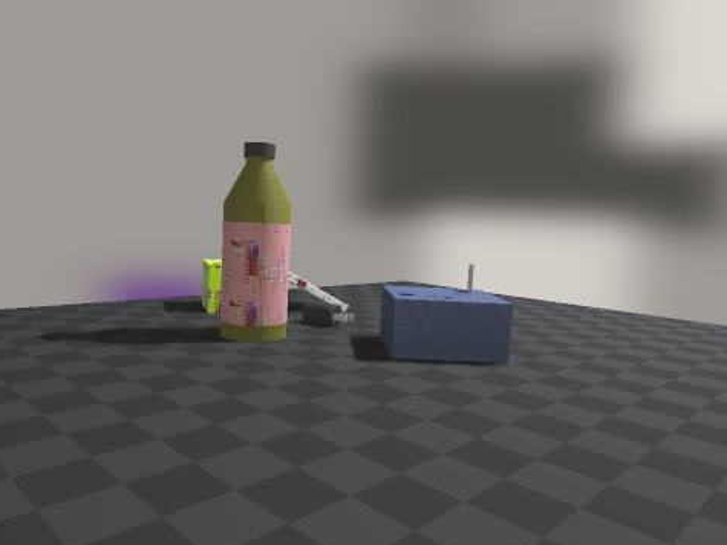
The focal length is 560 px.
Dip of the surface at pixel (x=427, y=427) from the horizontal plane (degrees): 0
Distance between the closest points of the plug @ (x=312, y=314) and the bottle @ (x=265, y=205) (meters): 0.05
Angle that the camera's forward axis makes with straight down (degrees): 85
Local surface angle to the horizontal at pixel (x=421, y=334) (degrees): 90
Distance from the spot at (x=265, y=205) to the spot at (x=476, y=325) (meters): 0.22
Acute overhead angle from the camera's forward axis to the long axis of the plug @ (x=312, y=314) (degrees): 55
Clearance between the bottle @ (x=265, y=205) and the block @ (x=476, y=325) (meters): 0.10
